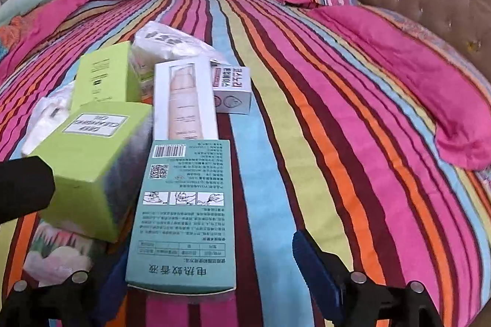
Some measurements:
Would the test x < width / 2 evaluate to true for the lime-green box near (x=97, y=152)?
Yes

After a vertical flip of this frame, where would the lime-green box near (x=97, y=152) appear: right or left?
Left

